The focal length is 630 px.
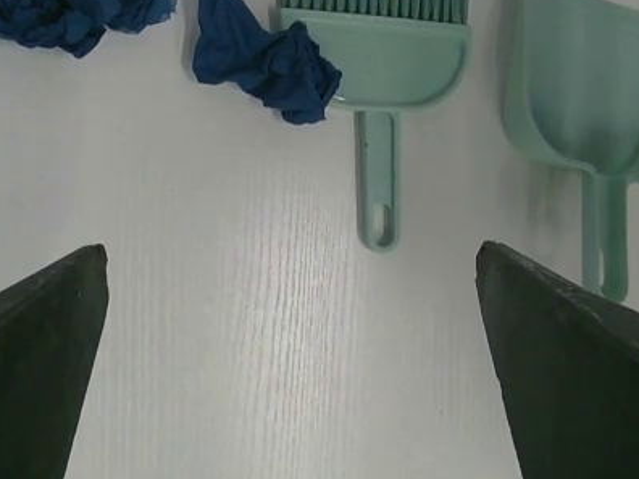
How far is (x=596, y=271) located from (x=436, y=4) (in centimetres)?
19.2

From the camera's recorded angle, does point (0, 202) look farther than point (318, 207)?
No

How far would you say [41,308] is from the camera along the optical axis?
109 mm

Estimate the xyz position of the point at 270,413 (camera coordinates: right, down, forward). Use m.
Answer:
(-0.026, 0.092, 0.341)

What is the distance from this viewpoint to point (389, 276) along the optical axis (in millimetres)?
363

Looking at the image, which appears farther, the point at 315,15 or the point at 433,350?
the point at 433,350

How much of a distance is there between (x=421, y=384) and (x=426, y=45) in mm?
198

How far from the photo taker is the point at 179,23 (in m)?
0.307

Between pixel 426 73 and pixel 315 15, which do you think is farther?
pixel 426 73

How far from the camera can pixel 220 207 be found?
32.2 cm

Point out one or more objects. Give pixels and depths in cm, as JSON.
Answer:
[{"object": "brush", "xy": [375, 8], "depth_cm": 34.7}, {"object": "dustpan", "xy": [596, 94], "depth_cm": 41.6}, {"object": "table", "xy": [183, 331], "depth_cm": 31.9}]

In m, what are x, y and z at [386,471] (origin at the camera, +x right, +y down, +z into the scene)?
(0.038, 0.132, 0.371)

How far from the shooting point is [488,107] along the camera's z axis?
38.3 cm

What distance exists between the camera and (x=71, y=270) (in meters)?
0.127

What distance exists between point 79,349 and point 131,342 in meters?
0.186

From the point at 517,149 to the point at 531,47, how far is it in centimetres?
6.6

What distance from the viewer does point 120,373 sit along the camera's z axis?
0.308m

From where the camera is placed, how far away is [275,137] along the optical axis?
0.331 metres
